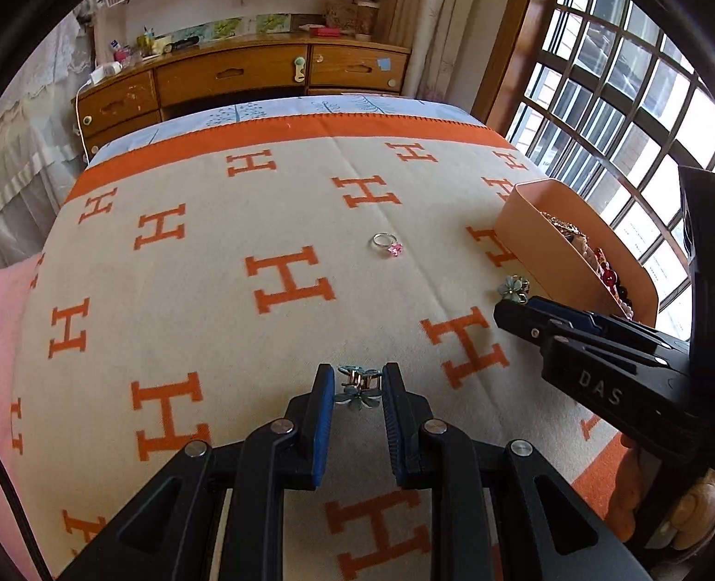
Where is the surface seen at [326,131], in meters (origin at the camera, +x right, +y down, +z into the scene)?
(-0.036, -0.186, 0.294)

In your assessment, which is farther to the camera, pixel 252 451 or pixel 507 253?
pixel 507 253

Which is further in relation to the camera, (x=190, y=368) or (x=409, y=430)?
(x=190, y=368)

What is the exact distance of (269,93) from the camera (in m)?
0.738

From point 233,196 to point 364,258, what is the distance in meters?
0.122

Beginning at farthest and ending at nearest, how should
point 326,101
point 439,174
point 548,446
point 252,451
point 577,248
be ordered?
point 326,101
point 439,174
point 577,248
point 548,446
point 252,451

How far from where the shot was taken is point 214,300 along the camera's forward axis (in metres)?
0.153

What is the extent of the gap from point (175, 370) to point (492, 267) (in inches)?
8.78

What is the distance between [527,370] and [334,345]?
0.124m

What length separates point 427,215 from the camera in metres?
0.224

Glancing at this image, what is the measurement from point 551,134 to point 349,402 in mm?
900

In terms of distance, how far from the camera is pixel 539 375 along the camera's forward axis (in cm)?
15.4

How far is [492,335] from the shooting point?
166mm

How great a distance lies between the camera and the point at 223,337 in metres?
0.142

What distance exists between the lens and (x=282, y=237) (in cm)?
18.8

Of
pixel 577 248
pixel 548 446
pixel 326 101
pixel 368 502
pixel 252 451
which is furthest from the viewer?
pixel 326 101

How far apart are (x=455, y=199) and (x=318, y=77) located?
0.805 m

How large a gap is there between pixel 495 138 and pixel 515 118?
0.521 metres

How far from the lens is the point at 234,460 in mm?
65

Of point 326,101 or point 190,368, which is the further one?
point 326,101

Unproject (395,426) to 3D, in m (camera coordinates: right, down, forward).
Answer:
(0.012, 0.041, 0.079)

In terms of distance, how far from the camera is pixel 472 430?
0.427ft

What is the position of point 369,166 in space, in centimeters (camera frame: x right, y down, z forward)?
(1.2, -12.0, 25.7)
